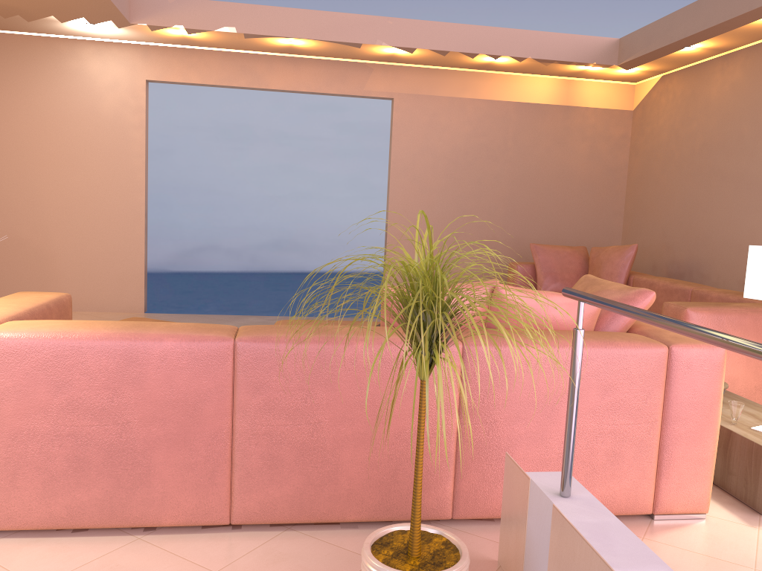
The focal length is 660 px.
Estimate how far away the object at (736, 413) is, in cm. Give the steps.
Opposite edges: (731, 399), (736, 423)
Actual size ≈ 10.2 cm
Size in the image = √((736 - 731)² + (423 - 399)²) = 25 px
Depth = focal length · actual size / size in the image = 660 · 10.2 / 25 = 269.3 cm
